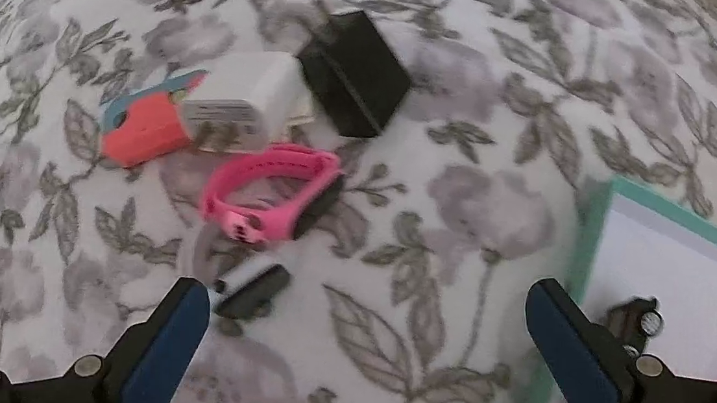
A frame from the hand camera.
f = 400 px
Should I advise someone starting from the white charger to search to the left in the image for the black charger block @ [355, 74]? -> No
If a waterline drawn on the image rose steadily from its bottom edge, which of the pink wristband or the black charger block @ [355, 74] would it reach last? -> The black charger block
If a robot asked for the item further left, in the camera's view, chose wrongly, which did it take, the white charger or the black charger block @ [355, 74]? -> The black charger block
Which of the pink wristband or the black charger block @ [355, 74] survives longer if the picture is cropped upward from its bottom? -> The black charger block
